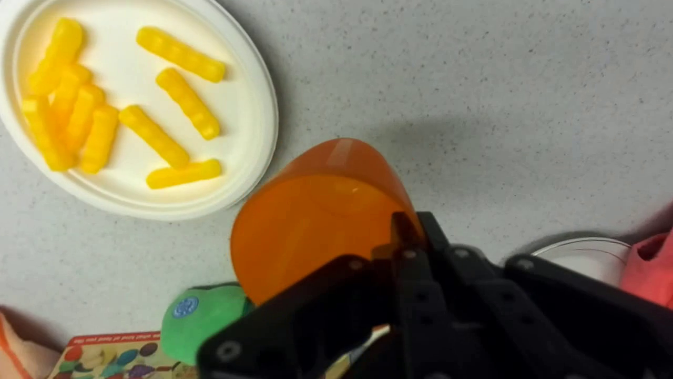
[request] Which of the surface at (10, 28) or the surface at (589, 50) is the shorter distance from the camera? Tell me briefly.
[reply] The closer one is the surface at (10, 28).
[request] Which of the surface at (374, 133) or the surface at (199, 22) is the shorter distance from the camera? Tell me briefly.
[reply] The closer one is the surface at (199, 22).
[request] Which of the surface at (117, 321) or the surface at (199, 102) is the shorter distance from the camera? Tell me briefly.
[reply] The closer one is the surface at (199, 102).
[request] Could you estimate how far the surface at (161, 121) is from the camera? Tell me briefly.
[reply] Somewhere near 27.0 centimeters.
